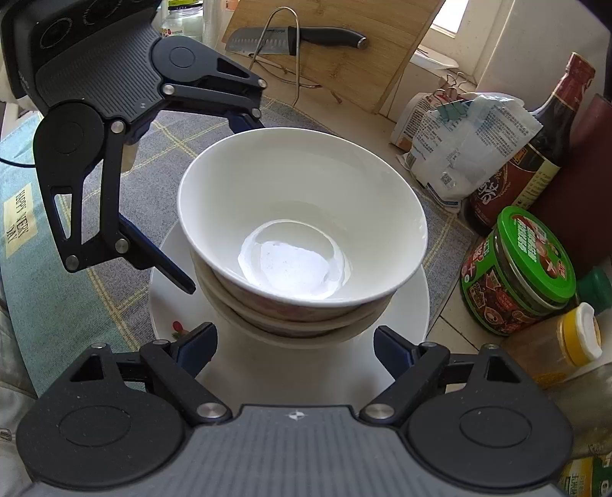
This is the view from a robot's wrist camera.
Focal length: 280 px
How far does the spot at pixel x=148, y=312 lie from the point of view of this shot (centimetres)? 19.0 centimetres
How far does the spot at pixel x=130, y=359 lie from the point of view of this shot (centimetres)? 8.8 centimetres
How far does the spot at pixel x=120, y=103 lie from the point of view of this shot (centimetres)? 11.5 centimetres
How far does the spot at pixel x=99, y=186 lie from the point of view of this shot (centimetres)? 25.0 centimetres
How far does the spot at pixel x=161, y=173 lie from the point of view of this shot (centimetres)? 26.8 centimetres
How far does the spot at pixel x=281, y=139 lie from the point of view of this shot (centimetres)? 13.0 centimetres
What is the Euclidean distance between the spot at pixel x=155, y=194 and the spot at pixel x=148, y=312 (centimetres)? 12.5 centimetres
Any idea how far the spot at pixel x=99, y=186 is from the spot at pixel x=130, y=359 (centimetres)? 25.3 centimetres
